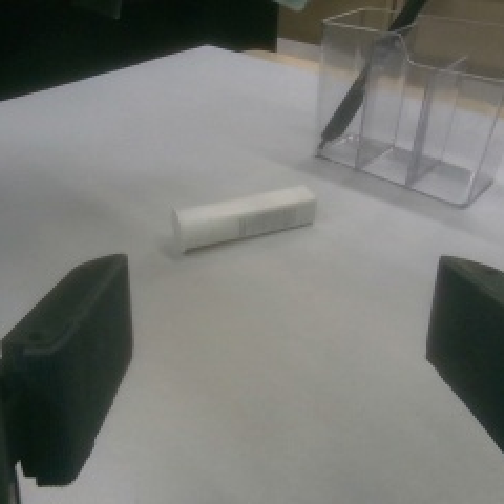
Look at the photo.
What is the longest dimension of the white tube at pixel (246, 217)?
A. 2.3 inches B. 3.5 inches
B
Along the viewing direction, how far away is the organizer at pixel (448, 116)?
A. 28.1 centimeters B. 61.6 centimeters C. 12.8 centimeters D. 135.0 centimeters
A
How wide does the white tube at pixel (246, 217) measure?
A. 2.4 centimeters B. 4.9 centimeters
A
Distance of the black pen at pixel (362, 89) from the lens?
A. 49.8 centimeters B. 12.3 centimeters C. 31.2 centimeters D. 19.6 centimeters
C
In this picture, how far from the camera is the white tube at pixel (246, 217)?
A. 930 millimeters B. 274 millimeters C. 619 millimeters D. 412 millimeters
B
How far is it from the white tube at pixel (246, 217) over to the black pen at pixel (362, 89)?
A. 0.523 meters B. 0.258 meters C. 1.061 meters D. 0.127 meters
D
